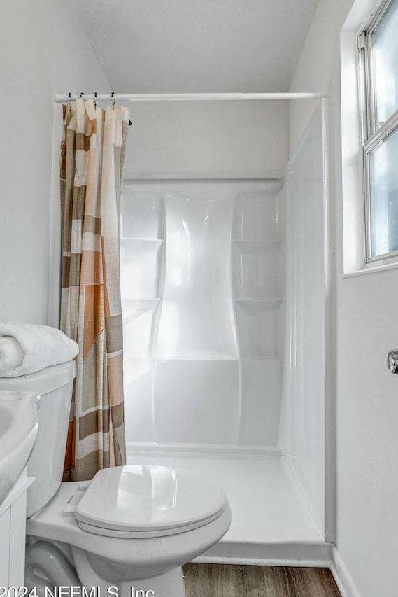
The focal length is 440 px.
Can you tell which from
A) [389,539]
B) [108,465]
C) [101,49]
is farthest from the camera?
[101,49]

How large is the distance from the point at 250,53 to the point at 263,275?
1.32m

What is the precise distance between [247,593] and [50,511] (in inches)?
31.0

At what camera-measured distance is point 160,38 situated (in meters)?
2.31

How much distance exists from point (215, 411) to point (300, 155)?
1.66 metres

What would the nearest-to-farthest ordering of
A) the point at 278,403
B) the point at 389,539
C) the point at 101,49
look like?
1. the point at 389,539
2. the point at 101,49
3. the point at 278,403

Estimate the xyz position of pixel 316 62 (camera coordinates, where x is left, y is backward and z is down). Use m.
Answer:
(-0.55, -2.03, -1.09)

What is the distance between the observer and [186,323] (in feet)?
9.67

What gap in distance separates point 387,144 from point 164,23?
1415mm

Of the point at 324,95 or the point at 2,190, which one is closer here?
the point at 2,190

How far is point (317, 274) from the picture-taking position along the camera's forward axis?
194 cm

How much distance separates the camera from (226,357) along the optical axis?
292 centimetres

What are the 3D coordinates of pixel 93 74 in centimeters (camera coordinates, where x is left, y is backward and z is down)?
(58, -241, -123)

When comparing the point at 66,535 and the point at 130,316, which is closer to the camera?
the point at 66,535

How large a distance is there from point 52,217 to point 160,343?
1.35 m

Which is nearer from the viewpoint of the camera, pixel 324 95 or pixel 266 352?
pixel 324 95

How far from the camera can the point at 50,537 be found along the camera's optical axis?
1.28 metres

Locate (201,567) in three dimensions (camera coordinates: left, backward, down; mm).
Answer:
(-9, -1755, 1049)

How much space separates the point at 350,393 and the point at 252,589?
795 millimetres

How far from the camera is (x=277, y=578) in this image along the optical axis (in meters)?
1.68

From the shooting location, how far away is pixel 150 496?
52.6 inches

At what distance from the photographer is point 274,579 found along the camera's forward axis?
1675 millimetres

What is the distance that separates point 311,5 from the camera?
2.02m
